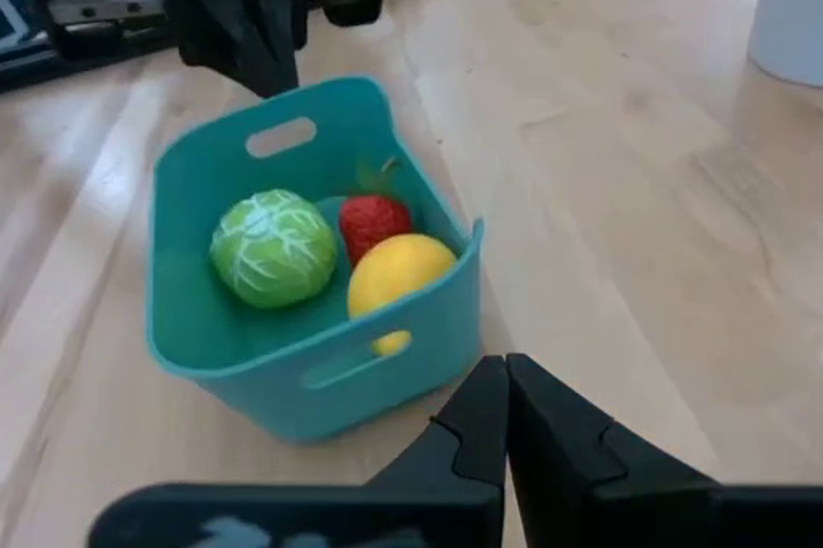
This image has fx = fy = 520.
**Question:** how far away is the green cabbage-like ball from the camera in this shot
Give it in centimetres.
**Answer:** about 20 centimetres

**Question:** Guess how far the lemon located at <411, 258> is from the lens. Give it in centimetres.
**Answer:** about 18 centimetres

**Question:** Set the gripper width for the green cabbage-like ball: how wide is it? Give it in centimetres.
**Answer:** about 5 centimetres

